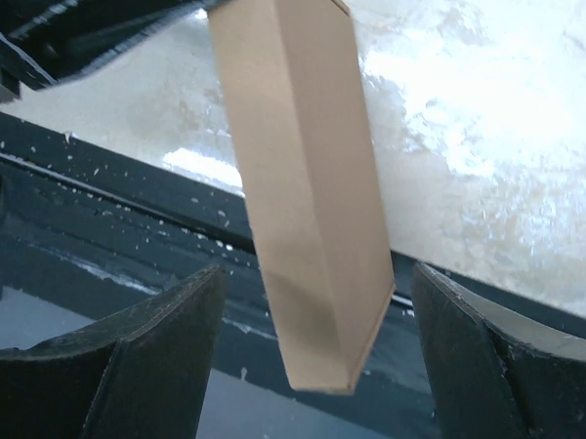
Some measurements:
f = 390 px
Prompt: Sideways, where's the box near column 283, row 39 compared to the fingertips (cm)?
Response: 1.3 cm left, roughly.

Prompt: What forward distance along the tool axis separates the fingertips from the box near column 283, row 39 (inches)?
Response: Roughly 2.8 in ahead of the tips.

